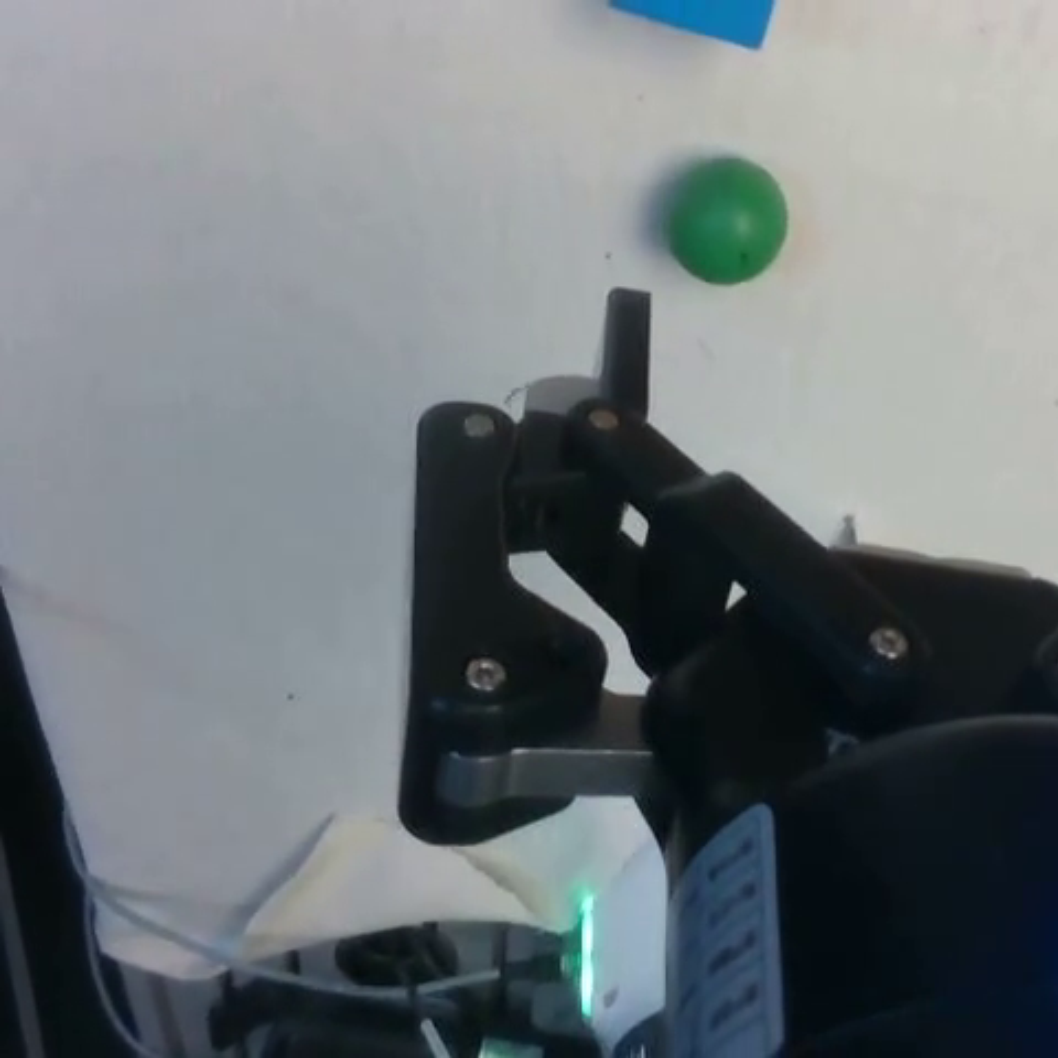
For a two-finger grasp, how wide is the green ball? 1.6 in
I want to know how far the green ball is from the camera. 18.3 in
